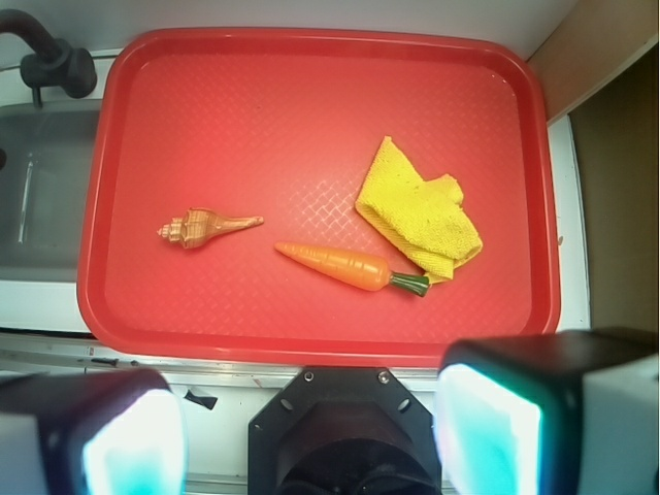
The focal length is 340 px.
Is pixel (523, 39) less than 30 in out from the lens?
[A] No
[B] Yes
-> B
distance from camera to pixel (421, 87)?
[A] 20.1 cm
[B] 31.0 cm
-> B
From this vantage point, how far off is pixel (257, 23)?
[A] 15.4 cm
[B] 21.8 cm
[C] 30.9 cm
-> C
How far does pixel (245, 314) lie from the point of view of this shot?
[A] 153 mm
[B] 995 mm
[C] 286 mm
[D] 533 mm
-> C
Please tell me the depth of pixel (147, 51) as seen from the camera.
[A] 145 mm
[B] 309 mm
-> B
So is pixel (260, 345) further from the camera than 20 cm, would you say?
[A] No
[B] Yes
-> B
